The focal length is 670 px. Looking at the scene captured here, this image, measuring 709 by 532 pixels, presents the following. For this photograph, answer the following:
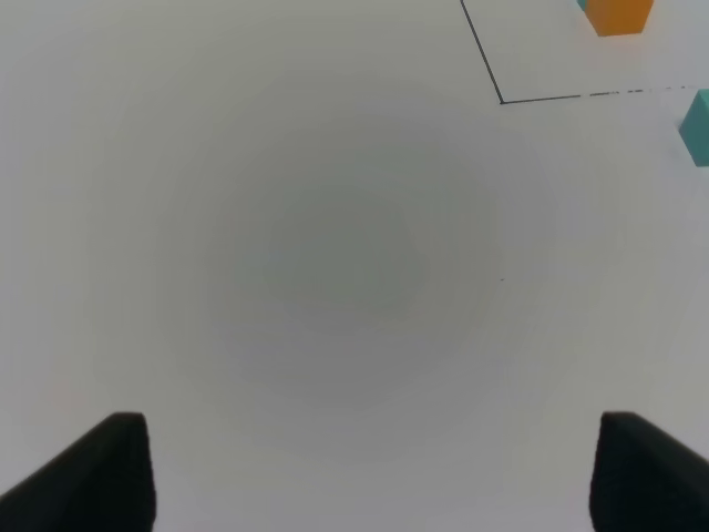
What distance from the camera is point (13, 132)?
0.503 m

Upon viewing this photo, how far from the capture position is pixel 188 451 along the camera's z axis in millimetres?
356

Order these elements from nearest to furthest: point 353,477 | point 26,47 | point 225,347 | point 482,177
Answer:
point 353,477 → point 225,347 → point 482,177 → point 26,47

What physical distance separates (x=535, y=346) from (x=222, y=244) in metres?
0.209

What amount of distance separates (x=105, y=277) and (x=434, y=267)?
208 millimetres

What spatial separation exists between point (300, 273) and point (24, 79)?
0.297m

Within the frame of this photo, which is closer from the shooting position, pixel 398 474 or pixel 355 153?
pixel 398 474

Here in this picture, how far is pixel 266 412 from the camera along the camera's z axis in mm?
370

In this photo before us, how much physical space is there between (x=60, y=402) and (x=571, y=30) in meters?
0.505

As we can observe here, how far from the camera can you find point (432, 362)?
0.393 m

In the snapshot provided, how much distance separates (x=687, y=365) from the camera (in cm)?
39.7

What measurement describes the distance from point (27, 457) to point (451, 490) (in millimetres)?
220

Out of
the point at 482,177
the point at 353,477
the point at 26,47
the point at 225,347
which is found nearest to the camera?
the point at 353,477

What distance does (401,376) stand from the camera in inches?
15.21

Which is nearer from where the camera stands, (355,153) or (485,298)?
(485,298)

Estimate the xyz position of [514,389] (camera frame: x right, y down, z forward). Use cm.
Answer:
(8.7, 6.8, 38.3)

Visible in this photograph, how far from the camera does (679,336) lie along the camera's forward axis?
0.409 metres

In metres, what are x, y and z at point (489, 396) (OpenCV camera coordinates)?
(0.073, 0.071, 0.380)

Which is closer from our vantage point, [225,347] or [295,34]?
[225,347]

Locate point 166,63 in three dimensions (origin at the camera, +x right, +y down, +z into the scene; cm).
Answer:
(-15.9, -17.0, 55.6)

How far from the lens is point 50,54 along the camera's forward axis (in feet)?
1.837

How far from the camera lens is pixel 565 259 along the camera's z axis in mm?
443

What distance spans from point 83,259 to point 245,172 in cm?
12.5
